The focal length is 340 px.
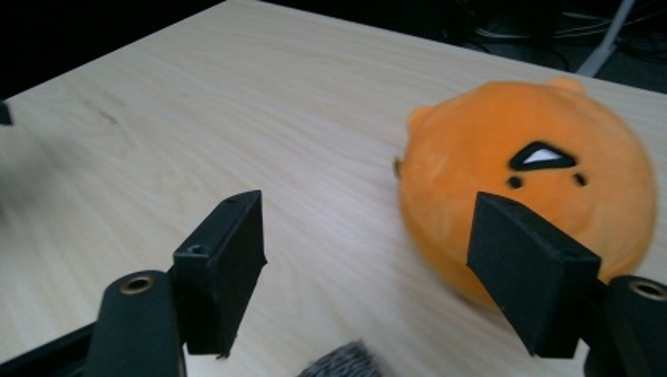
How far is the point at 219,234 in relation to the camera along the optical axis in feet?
0.242

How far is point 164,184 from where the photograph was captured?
31.5cm

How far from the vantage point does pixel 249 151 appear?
331 millimetres

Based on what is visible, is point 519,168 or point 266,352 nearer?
point 519,168

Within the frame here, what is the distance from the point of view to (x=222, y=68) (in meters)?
0.452

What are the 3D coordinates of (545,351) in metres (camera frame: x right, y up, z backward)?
(0.043, -0.033, -0.069)

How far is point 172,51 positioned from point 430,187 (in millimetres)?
487

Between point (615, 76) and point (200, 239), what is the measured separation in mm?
1816

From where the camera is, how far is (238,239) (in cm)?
7.8

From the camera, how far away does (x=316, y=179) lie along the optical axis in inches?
11.67

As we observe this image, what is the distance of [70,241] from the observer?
0.282m

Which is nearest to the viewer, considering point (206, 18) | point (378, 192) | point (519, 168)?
point (519, 168)

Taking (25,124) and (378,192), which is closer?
(378,192)

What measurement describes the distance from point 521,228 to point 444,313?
150 mm

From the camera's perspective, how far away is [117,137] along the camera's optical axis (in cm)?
37.3

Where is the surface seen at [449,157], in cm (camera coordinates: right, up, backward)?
(5.9, 1.6, -17.4)

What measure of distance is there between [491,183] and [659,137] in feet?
0.787
